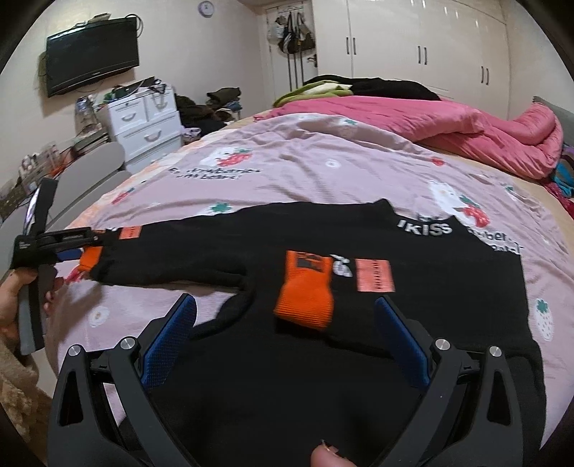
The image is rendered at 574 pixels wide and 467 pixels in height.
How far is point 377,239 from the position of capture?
0.279 meters

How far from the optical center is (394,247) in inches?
10.47

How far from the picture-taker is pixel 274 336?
0.619 ft

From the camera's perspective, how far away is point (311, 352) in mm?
176

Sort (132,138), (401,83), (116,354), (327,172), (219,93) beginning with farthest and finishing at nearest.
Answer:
(219,93), (132,138), (401,83), (327,172), (116,354)

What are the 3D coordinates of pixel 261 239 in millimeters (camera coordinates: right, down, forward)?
(-31, 4, 282)

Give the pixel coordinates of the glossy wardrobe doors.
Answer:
(423, 39)

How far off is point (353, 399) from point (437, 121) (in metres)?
0.855

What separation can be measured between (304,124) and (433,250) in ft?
1.661

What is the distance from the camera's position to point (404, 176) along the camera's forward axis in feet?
1.420

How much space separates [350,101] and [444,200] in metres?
0.626

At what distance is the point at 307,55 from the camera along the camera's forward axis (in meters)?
2.243

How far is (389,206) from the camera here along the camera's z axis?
0.320 meters

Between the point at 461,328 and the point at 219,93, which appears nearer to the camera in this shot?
the point at 461,328

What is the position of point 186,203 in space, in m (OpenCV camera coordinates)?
(-0.185, -0.060, 0.379)

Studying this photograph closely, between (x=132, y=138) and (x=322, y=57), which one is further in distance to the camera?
(x=322, y=57)

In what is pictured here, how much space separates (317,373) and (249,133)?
0.680 metres

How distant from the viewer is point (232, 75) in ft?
7.000
